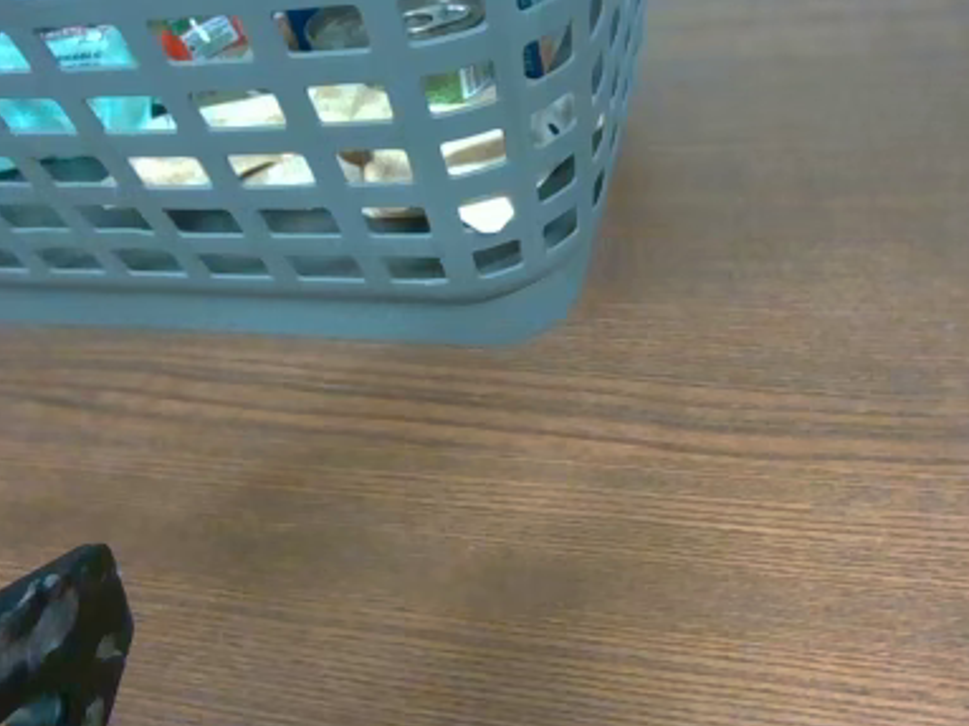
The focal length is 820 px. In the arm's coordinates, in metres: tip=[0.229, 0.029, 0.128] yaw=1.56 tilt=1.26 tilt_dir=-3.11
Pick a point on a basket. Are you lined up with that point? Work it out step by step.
Basket: at (198, 82)
Where the gripper would land if it went straight down: below the picture
Gap right in the picture ~ -0.106 m
Gap up in the picture ~ 0.162 m
Picture right, in the arm's axes = (cos(yaw), sin(yaw)) = (cos(1.56), sin(1.56)) = (0.011, 1.000)
Picture up, in the arm's axes = (-sin(yaw), cos(yaw)) = (-1.000, 0.011)
Move = gap right * picture right + gap up * picture up = -0.106 * (0.011, 1.000) + 0.162 * (-1.000, 0.011) = (-0.163, -0.104) m
Goal = tip + move = (0.229, 0.029) + (-0.163, -0.104) = (0.066, -0.075) m
Distance to move = sqrt((-0.163)**2 + (-0.104)**2) = 0.193 m
Lined up (within 0.02 m)? 0.193 >= 0.02, so no
